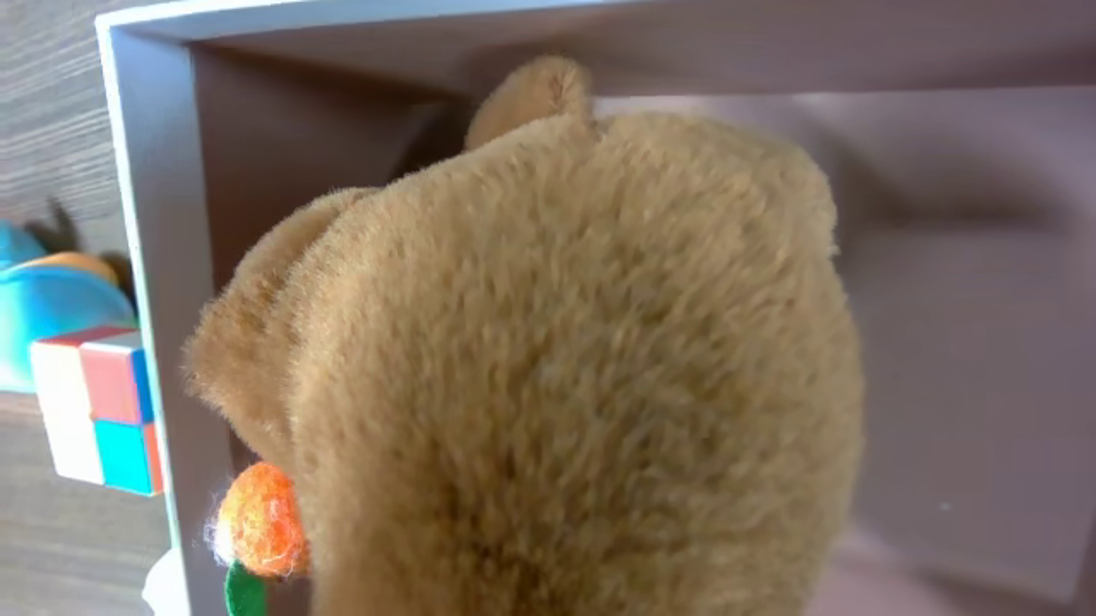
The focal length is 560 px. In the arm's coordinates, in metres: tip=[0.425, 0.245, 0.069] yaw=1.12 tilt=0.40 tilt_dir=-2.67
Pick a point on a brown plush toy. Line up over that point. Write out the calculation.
Brown plush toy: at (526, 349)
Going straight down, the gripper lands at: (628, 373)
Gap right in the image ~ 0.008 m (measured in the arm's xy plane; from this camera angle, the point appears left of the landing spot)
Gap up in the image ~ 0.036 m
Image right, in the arm's axes = (cos(yaw), sin(yaw)) = (cos(1.12), sin(1.12)) = (0.436, 0.900)
Image up, in the arm's axes = (-sin(yaw), cos(yaw)) = (-0.900, 0.436)
Move = gap right * image right + gap up * image up = 0.008 * (0.436, 0.900) + 0.036 * (-0.900, 0.436) = (-0.029, 0.023) m
Goal = tip + move = (0.425, 0.245) + (-0.029, 0.023) = (0.396, 0.268) m
Length of the move = sqrt((-0.029)**2 + 0.023**2) = 0.037 m
Lined up before the move (within 0.02 m)? 0.037 >= 0.02, so no
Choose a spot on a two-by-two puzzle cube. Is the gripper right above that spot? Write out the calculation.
Two-by-two puzzle cube: at (89, 361)
Going straight down, the gripper lands at: (628, 373)
Gap right in the image ~ -0.167 m
Gap up in the image ~ 0.000 m
Image right, in the arm's axes = (cos(yaw), sin(yaw)) = (cos(1.12), sin(1.12)) = (0.436, 0.900)
Image up, in the arm's axes = (-sin(yaw), cos(yaw)) = (-0.900, 0.436)
Move = gap right * image right + gap up * image up = -0.167 * (0.436, 0.900) + 0.000 * (-0.900, 0.436) = (-0.073, -0.150) m
Goal = tip + move = (0.425, 0.245) + (-0.073, -0.150) = (0.352, 0.095) m
Length of the move = sqrt((-0.073)**2 + (-0.150)**2) = 0.167 m
Lined up (within 0.02 m)? 0.167 >= 0.02, so no
